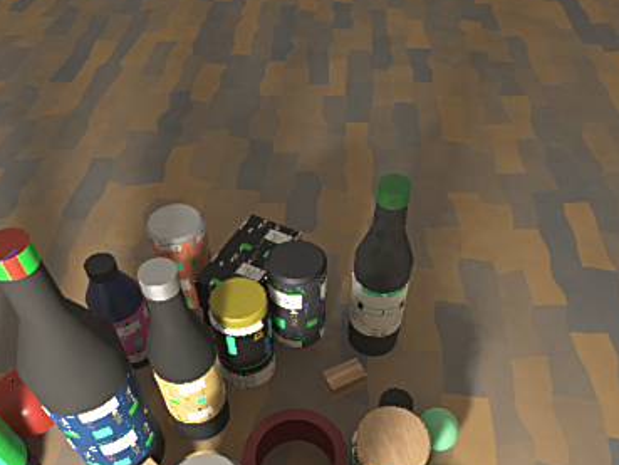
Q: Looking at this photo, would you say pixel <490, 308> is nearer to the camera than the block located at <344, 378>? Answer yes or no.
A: No
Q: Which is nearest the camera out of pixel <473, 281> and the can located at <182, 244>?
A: can located at <182, 244>
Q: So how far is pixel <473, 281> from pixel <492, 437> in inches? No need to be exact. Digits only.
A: 9
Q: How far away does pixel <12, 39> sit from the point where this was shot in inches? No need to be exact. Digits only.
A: 48
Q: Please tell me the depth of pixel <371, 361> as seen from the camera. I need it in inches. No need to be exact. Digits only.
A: 25
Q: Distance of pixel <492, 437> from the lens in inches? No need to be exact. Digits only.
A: 22
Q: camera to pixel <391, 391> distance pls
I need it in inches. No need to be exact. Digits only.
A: 22
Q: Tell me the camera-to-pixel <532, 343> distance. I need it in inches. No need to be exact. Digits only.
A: 25
